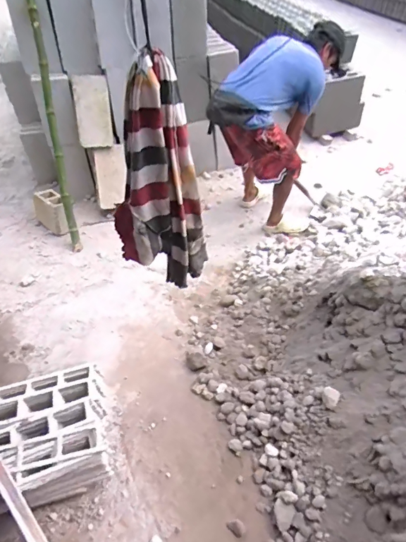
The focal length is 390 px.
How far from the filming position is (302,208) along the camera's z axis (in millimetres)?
2482

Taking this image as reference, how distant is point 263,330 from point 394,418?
2.290 feet

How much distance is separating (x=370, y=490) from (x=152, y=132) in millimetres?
1098

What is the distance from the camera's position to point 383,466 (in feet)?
3.494

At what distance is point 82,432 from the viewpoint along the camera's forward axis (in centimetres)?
121.4

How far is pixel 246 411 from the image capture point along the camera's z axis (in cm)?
144.7

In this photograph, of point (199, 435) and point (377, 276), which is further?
point (199, 435)

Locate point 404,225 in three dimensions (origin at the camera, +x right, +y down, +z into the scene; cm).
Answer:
(105.1, -23.7, 203.5)

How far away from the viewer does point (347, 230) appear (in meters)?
2.164

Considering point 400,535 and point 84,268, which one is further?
point 84,268

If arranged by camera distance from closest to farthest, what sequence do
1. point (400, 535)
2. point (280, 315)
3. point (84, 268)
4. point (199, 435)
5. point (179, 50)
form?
point (400, 535) → point (199, 435) → point (280, 315) → point (84, 268) → point (179, 50)

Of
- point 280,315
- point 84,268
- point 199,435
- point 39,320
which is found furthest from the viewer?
point 84,268

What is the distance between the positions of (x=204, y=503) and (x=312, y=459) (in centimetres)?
38.1

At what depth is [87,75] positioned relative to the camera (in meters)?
2.467

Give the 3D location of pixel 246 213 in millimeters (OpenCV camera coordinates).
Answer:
(293, -388, 2640)

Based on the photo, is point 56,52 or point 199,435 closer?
point 199,435

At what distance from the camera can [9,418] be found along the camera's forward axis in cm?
126.1

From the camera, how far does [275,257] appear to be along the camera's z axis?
7.080 feet

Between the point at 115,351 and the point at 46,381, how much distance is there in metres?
0.366

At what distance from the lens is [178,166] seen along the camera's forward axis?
2.263ft

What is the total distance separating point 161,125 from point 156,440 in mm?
1186

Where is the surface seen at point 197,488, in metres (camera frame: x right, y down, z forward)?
(-0.018, 0.728, 1.309)

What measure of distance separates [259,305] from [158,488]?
0.867 metres
